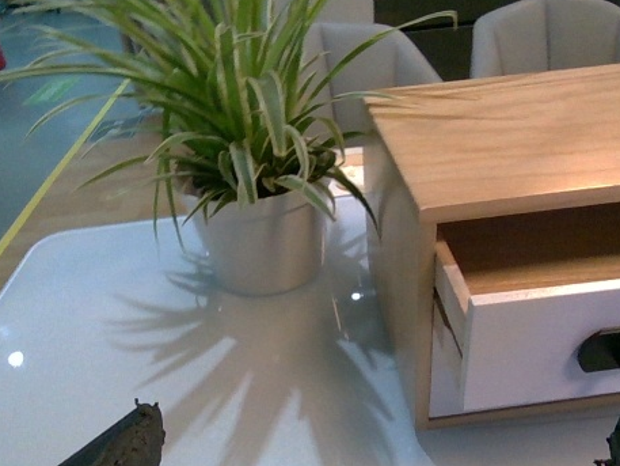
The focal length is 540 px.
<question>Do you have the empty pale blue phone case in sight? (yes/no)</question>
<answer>No.</answer>
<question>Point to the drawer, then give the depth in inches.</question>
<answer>(578, 340), 11.5 inches</answer>
